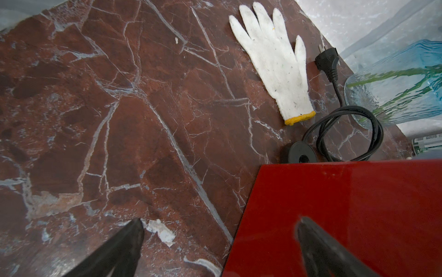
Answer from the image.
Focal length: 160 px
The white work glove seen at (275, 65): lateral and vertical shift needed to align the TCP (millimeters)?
91 mm to the right, 73 mm up

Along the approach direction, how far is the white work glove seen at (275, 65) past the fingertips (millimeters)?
216 mm

